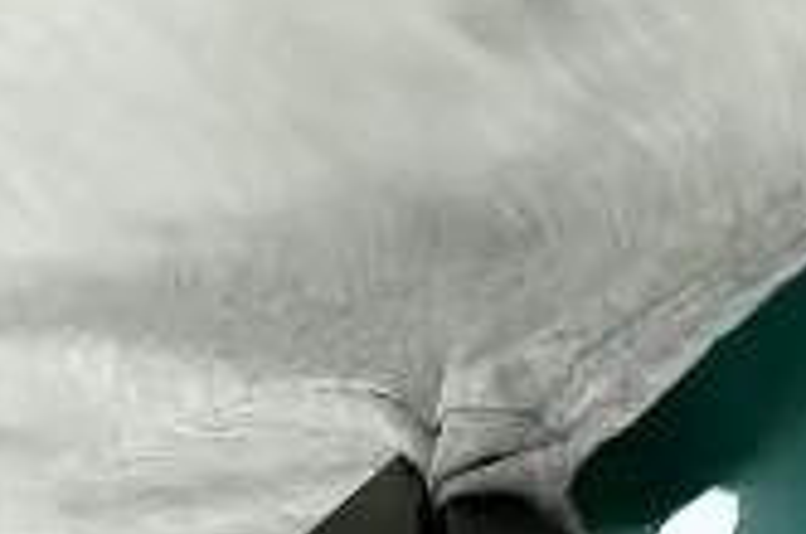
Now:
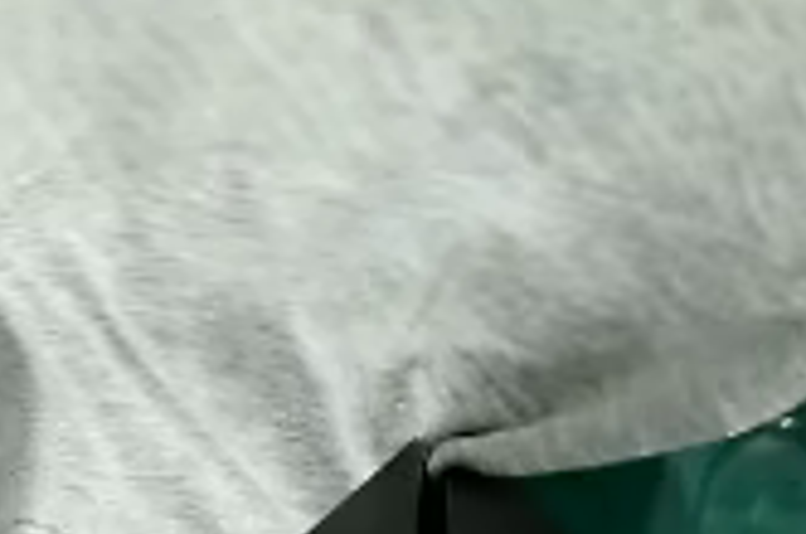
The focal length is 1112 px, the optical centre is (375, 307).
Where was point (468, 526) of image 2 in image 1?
on the gripper
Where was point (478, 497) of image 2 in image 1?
on the gripper
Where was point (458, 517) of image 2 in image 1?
on the gripper
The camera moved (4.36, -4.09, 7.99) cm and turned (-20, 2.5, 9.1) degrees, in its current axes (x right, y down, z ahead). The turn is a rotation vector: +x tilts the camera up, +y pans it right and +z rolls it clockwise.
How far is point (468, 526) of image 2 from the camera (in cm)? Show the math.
Match in image 1: it moves with the camera, so can't triangulate
Depth by eye ≈ 13.4 cm
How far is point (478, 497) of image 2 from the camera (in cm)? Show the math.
Match in image 1: it moves with the camera, so can't triangulate
Depth by eye ≈ 14.2 cm
